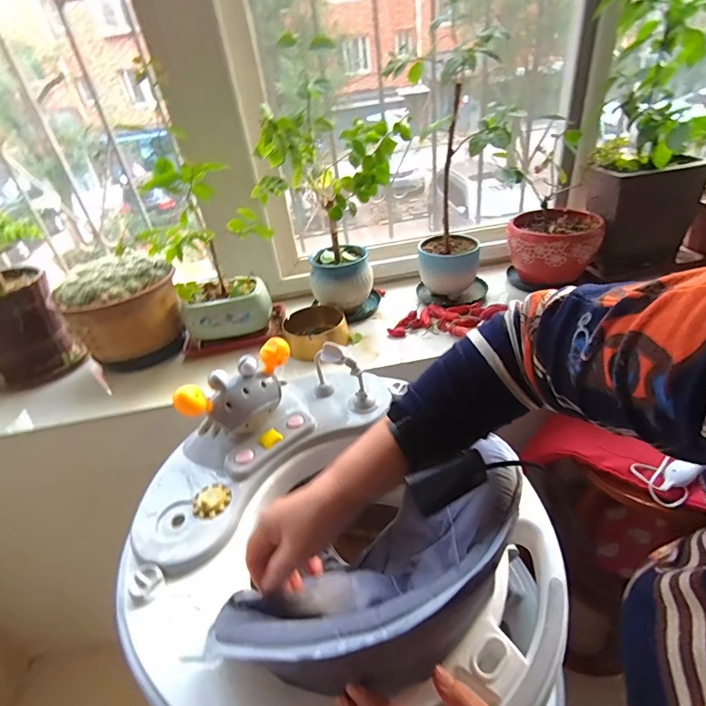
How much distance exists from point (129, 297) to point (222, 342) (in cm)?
20.8

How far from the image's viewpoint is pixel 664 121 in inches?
31.04

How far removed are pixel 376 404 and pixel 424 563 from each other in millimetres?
227

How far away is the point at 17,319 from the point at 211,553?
73.2 cm

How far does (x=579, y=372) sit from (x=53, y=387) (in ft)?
3.778

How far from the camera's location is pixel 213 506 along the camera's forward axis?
1.689 feet

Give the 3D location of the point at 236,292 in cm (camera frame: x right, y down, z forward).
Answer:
(-26.0, -13.6, 93.0)

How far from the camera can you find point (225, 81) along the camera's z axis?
0.841 meters

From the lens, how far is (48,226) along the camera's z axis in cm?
109.4

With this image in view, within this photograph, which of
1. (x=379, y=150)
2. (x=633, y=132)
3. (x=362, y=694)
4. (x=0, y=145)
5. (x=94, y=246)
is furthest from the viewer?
(x=94, y=246)

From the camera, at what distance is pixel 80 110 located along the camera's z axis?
3.173 feet

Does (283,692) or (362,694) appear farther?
(283,692)

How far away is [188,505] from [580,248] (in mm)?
896

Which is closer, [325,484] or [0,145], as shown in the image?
[325,484]

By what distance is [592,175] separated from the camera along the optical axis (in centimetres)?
93.5

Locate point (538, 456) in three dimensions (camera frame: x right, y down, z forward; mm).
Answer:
(377, 209, 845)

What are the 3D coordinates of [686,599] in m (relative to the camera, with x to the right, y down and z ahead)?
(0.186, 0.138, 0.232)

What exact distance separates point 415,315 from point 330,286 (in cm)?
20.5

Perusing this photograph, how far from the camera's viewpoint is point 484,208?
1.525 metres

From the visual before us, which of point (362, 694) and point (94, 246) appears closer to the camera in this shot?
point (362, 694)

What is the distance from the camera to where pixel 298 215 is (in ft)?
3.738

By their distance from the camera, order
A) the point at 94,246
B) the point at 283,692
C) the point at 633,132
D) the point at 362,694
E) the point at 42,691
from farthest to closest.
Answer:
1. the point at 42,691
2. the point at 94,246
3. the point at 633,132
4. the point at 283,692
5. the point at 362,694

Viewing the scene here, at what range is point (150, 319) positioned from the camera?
0.885 meters
